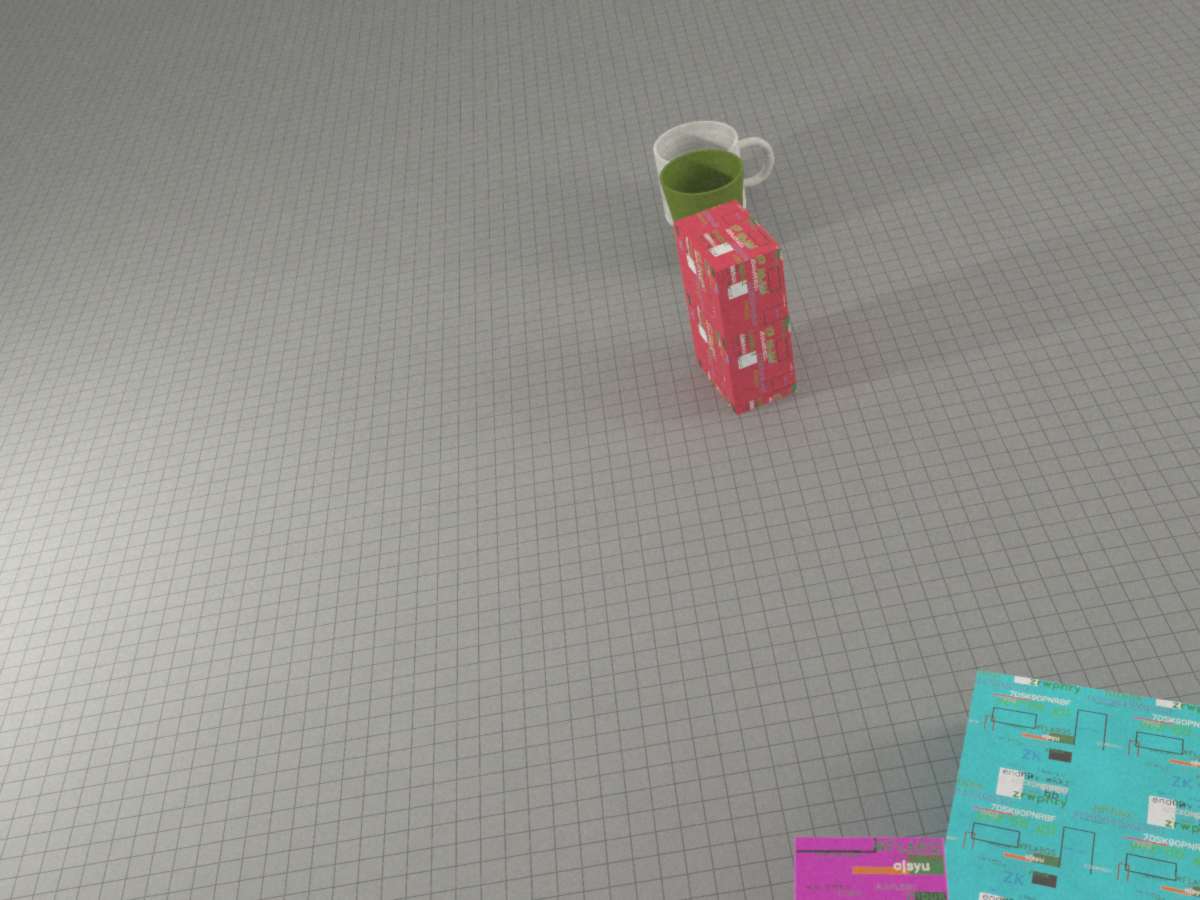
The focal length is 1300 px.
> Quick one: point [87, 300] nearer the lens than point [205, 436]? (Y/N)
N
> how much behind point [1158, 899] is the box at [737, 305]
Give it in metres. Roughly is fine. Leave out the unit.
0.37
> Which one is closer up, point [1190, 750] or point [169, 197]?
point [1190, 750]
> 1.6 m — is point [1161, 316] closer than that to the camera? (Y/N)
Y
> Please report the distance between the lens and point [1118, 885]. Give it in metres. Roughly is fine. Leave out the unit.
0.75
